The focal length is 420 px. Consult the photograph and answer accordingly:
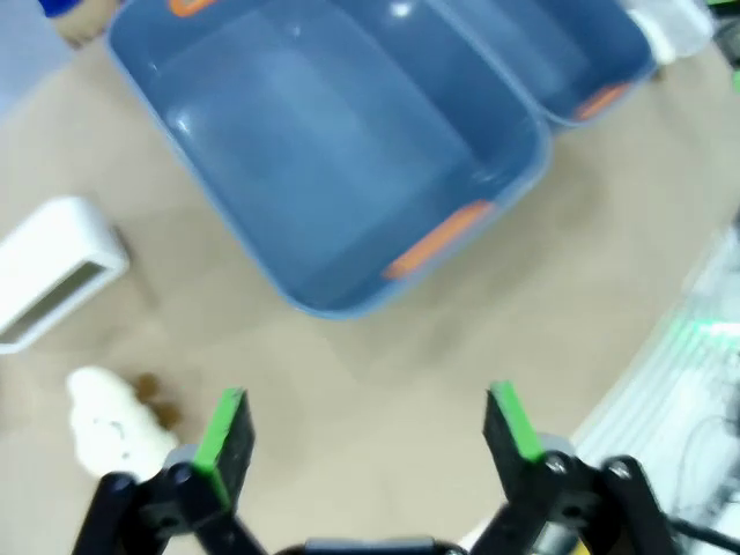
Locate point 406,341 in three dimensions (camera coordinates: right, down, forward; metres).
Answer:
(0.029, 0.045, 0.324)

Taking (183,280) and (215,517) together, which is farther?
(183,280)

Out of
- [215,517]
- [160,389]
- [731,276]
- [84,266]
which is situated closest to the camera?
[215,517]

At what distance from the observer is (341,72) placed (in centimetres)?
32.5

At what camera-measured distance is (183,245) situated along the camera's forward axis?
297mm

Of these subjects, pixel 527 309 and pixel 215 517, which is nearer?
pixel 215 517

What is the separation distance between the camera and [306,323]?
1.020 feet

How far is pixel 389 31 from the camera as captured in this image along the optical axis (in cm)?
30.1

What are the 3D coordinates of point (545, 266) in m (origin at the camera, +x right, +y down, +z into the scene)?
(0.157, -0.015, 0.353)

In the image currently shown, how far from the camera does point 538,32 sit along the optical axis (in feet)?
1.195

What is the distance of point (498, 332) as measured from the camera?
13.39 inches

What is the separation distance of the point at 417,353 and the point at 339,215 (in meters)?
0.123

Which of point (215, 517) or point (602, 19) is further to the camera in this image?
point (602, 19)

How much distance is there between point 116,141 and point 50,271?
13.5cm

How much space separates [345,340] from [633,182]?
347 millimetres

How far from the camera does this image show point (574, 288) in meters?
0.358

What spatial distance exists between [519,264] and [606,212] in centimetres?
12.4

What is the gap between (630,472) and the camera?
8.5 centimetres

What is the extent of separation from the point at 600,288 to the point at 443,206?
0.593ft

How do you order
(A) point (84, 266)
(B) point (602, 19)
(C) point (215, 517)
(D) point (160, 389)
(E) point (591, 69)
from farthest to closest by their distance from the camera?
1. (E) point (591, 69)
2. (B) point (602, 19)
3. (D) point (160, 389)
4. (A) point (84, 266)
5. (C) point (215, 517)

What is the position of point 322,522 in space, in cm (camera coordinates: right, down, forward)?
(-3.8, 19.2, 29.9)

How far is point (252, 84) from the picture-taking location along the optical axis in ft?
1.017

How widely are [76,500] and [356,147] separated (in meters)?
0.381
